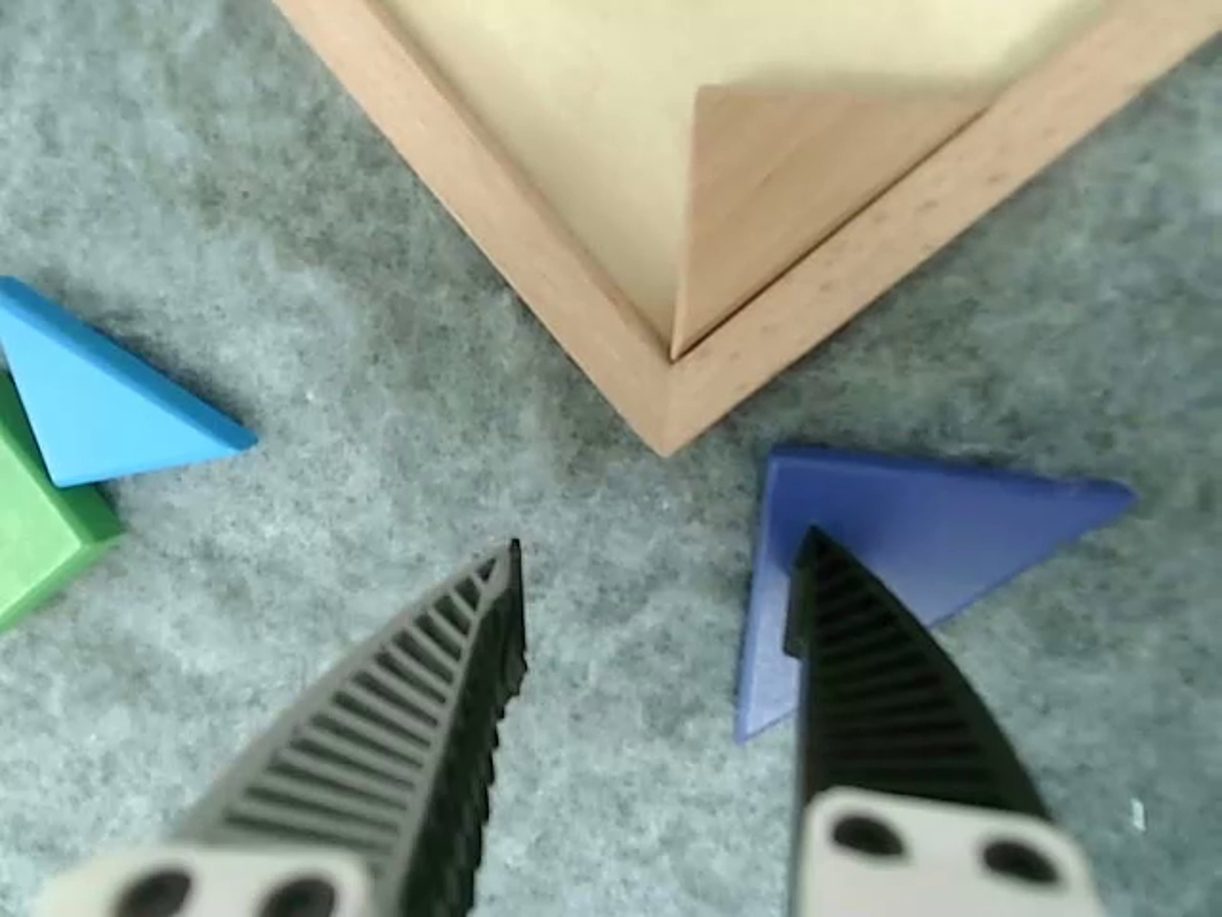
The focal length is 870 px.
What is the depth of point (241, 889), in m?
0.069
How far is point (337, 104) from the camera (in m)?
0.119
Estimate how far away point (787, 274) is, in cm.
11.0
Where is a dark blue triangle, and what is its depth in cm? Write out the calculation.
Pixel: (936, 526)
Opposite edges: (833, 448), (938, 621)
Span in the image = √((938 − 833)² + (621 − 448)²) = 202 px
Actual span ≈ 3.0 cm
Depth = focal length × actual span ÷ span in the image = 870 × 3.0 ÷ 202 = 12.9 cm
